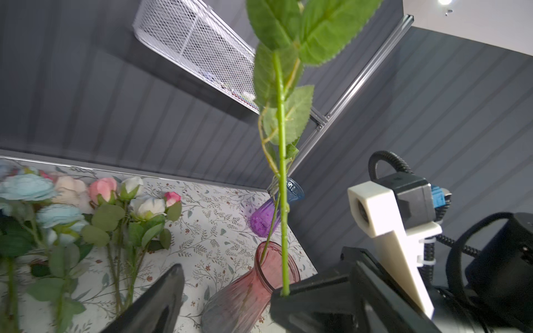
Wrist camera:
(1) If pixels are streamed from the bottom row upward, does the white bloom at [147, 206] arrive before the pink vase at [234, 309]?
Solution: No.
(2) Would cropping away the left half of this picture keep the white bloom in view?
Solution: No.
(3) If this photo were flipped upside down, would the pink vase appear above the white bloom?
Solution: Yes.
